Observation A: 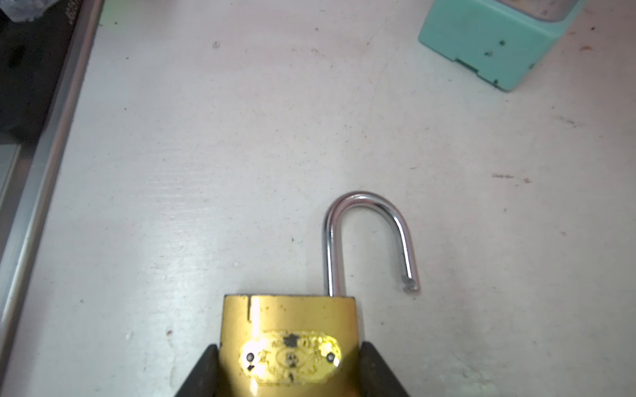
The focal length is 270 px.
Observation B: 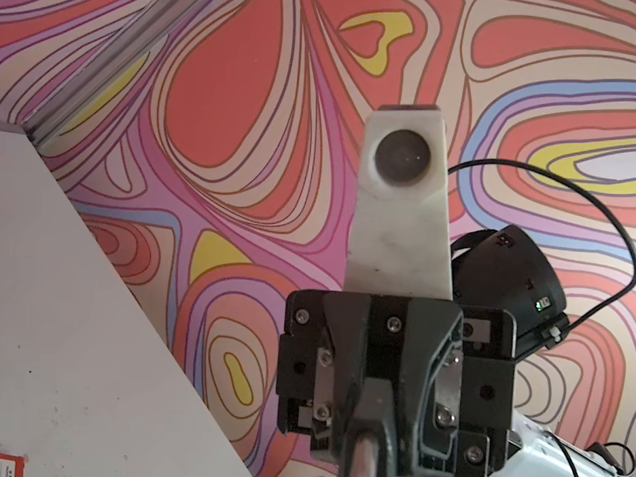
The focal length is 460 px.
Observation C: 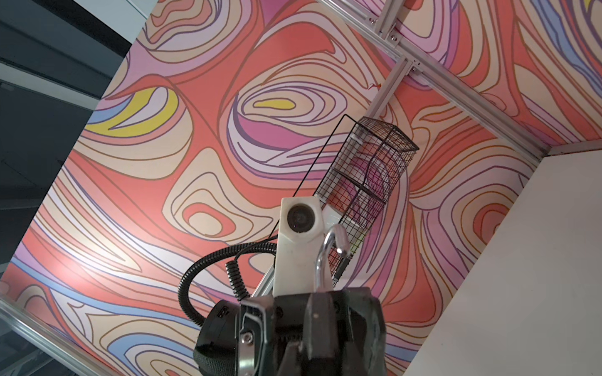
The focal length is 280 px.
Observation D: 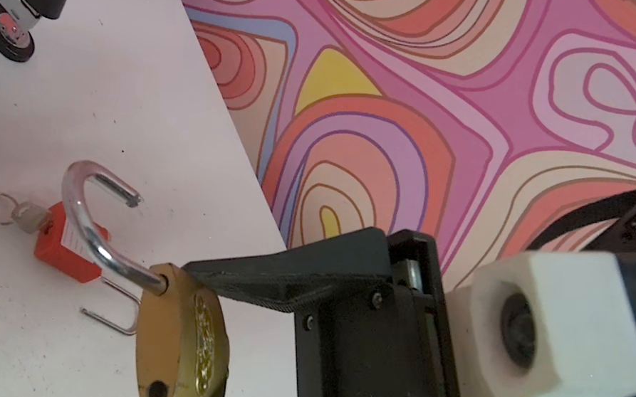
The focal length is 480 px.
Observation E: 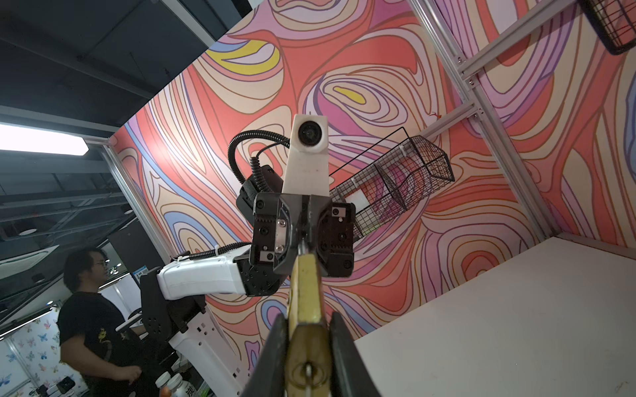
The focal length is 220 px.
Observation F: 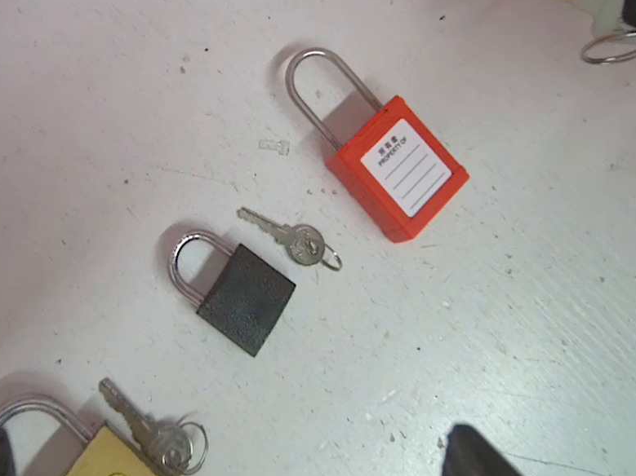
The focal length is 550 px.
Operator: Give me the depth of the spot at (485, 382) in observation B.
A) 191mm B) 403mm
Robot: A
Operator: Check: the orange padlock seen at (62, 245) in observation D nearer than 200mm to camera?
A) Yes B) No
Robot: B
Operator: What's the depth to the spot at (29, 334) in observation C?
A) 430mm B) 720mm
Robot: B
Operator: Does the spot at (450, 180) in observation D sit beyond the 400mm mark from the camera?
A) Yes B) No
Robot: A
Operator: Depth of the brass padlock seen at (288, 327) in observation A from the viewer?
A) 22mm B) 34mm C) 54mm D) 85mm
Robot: D
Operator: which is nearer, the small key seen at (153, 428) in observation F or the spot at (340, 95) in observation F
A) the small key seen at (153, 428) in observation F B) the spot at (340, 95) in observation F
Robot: A
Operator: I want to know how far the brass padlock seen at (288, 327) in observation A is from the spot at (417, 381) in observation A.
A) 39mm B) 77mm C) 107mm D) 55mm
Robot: D
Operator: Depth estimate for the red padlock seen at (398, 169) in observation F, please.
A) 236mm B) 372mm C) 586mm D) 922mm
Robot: A
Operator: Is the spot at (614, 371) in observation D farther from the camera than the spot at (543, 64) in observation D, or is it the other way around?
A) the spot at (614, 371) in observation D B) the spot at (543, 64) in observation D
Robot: B
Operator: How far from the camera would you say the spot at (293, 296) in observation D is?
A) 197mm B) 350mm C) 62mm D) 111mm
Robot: A
